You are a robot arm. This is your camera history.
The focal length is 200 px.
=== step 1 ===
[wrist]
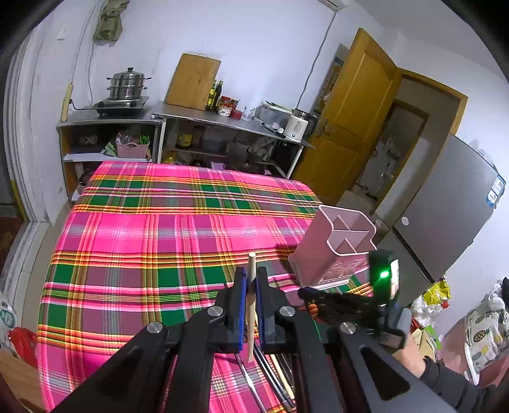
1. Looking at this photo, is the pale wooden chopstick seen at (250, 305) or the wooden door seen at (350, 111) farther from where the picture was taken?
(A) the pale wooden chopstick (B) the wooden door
B
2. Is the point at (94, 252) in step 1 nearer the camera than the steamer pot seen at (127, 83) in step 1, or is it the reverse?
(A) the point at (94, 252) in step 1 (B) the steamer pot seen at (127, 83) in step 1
A
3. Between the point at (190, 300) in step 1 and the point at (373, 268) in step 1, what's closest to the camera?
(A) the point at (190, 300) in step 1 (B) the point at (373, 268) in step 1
B
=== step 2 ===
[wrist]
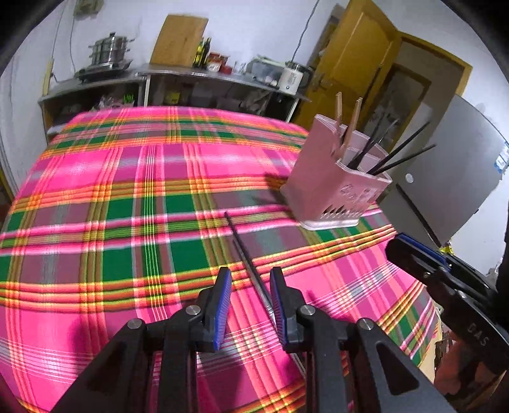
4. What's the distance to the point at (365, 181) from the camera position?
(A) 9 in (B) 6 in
A
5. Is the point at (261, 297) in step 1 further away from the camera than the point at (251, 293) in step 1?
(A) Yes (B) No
B
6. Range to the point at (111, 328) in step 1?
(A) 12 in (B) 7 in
B
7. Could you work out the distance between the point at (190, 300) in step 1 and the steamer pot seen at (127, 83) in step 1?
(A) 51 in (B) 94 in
A
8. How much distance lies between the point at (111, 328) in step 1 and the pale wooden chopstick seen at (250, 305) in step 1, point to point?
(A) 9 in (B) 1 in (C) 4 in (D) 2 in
A
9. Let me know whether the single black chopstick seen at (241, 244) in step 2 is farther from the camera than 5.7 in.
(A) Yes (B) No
A
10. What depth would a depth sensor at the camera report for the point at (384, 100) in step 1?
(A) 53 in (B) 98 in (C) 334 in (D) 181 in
A
